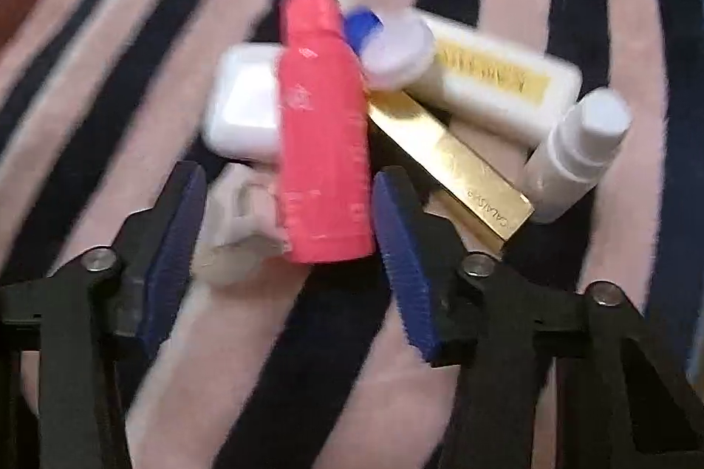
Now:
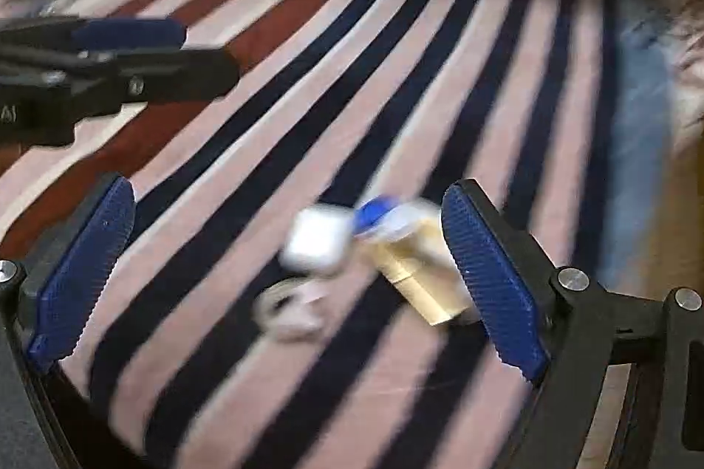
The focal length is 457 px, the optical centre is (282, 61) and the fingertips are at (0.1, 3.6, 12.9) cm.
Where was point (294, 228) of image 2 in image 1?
[217, 86]
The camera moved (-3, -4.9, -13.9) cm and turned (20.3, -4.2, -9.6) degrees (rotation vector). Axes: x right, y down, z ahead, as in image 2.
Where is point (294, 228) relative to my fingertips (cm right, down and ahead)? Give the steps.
In image 1: (217, 86)
Lens distortion: small
Without the rotation = (217, 86) rotated by (-20.3, 4.2, 9.6) degrees = (229, 248)
Shift in x = 229 - 294 = -65 px
Pixels from centre = 229 - 282 = -53 px
Depth = (focal length * move right - pixels from centre * move ahead) / shift = (457 * (-3) - (-53) * (-13.9)) / (-65) = (-1371 - 736.7) / (-65) = -2107.7 / (-65) = 32.4 cm
Right of the camera ~ 0.9 cm
Down from the camera ~ 12.5 cm
From the fingertips = (right, down, depth) - fingertips = (0.9, 12.5, 32.4) - (0.1, 3.6, 12.9) = (0.8, 8.9, 19.5) cm
If I closed now, would that point be between the fingertips? no
